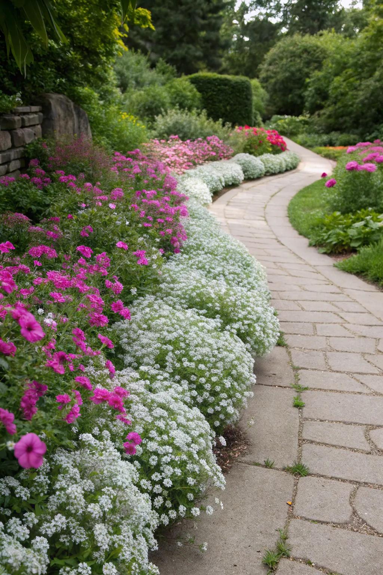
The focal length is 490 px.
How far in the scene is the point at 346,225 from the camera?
6.81 m

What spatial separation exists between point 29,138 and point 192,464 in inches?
167

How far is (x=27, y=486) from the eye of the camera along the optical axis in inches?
65.9

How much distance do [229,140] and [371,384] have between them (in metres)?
11.8

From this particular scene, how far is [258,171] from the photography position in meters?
12.6

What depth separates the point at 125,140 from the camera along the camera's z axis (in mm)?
8414

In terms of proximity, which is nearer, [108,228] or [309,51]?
[108,228]

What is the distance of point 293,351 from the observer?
391cm

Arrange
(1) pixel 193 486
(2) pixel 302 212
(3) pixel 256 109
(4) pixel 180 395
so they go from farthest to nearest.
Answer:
(3) pixel 256 109
(2) pixel 302 212
(4) pixel 180 395
(1) pixel 193 486

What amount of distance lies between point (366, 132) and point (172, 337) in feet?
67.4

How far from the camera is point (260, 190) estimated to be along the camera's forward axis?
36.6ft

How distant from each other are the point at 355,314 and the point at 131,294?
2.32m

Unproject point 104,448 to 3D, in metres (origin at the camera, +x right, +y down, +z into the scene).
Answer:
(-0.34, 0.62, 1.91)

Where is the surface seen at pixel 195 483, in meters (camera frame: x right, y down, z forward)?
(0.02, 0.83, 2.08)

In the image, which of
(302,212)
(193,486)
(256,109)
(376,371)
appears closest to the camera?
(193,486)

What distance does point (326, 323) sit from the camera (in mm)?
4434

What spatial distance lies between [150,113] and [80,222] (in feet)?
39.8

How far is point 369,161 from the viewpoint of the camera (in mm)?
8438

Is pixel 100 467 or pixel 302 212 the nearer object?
pixel 100 467

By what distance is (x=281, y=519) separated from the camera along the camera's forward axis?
2227 millimetres

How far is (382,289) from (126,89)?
1382 centimetres

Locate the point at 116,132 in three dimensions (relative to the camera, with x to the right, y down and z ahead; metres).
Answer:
(-1.27, -2.64, 8.39)

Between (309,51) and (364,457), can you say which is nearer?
(364,457)
